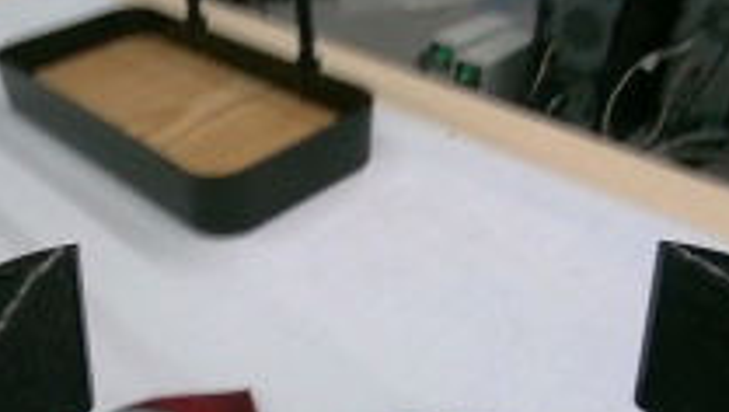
What's the z-distance of the point at (57, 116) from the camera in cm? A rough figure will do. 35
Does the point at (127, 270) lie farther from the camera than the point at (113, 64)? No.
what depth is the point at (497, 36) at
Use cm. A rough figure will do. 182
depth from camera for the point at (263, 350)
Use cm. A rough figure will do. 25
Of the point at (68, 291) and the point at (88, 179), which sits deeper in the scene? point at (88, 179)
